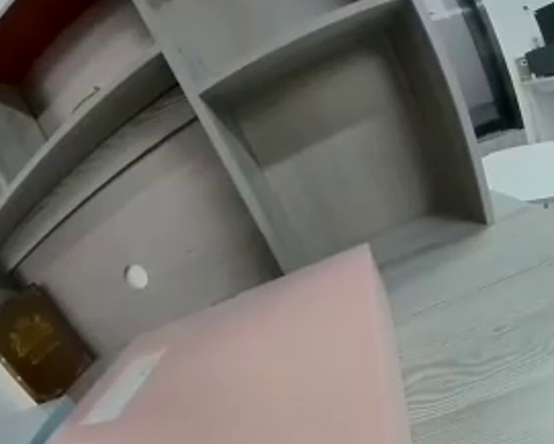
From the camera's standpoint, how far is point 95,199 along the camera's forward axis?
52.5 centimetres

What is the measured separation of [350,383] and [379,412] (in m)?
0.018

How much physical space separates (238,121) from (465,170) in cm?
31.4

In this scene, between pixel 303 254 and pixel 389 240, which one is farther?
pixel 303 254

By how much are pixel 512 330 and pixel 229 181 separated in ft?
1.375

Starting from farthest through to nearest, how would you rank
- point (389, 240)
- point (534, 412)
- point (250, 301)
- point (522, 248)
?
1. point (389, 240)
2. point (522, 248)
3. point (250, 301)
4. point (534, 412)

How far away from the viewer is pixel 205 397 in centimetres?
13.1

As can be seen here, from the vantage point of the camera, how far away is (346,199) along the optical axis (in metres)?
0.479

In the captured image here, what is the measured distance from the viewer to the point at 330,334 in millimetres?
137

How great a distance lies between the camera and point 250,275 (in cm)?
52.7

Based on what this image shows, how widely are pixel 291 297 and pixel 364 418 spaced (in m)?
0.108

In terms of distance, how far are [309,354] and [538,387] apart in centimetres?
13.5

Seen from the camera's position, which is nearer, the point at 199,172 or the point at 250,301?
the point at 250,301

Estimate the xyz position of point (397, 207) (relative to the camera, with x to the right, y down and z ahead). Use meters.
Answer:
(0.186, -0.028, 0.471)

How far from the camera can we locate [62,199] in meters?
0.515

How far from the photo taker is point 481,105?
274.5 centimetres

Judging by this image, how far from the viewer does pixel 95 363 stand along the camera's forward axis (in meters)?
0.586

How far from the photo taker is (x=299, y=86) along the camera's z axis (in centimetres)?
44.9

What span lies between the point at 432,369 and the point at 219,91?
0.358 m

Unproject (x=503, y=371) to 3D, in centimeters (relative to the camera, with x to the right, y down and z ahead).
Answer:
(13.9, 8.2, 14.4)

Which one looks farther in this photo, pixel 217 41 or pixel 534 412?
pixel 217 41

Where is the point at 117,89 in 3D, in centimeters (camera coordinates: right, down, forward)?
(-18.3, -16.3, 35.1)

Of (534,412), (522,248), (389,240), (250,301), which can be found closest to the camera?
(534,412)
